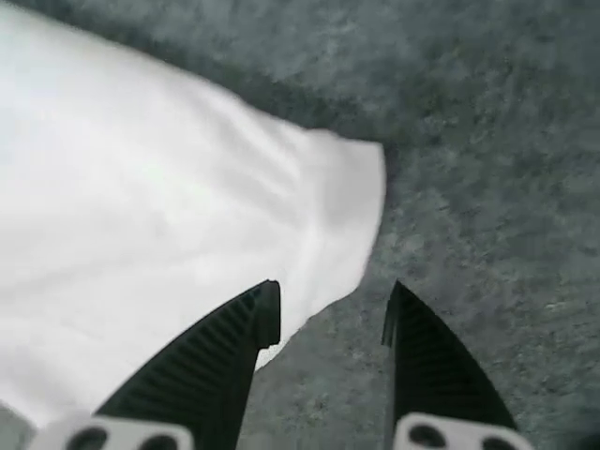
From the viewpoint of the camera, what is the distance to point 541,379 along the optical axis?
19.8cm

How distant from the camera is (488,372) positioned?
197 mm

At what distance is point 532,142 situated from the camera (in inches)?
5.86

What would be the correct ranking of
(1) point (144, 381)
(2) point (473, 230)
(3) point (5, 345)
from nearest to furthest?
1. (1) point (144, 381)
2. (2) point (473, 230)
3. (3) point (5, 345)

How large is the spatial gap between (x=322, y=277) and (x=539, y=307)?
92 mm

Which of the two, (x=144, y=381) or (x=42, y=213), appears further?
(x=42, y=213)

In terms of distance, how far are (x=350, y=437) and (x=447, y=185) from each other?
142 mm

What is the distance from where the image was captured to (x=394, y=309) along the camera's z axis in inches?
4.63

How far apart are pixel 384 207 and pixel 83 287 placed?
13.1 cm

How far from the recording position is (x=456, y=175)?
154mm

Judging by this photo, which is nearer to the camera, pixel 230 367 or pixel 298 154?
pixel 230 367

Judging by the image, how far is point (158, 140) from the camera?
151mm

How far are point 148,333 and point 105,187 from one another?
0.232 feet

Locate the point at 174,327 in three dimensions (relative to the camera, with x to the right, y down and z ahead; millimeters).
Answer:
(-60, 46, 191)

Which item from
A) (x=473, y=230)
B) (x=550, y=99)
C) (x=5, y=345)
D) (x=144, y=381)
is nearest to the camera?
(x=144, y=381)

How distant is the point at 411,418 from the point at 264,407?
15.2cm

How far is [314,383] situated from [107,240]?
114 mm

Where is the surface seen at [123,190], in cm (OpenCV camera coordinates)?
(-7.0, -1.3, 16.1)

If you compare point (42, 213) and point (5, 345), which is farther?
point (5, 345)

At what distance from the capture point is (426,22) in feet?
0.44

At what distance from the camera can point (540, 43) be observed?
0.14m

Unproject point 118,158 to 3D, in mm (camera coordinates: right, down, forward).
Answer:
(-70, -24, 155)

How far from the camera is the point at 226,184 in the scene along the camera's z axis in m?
0.16
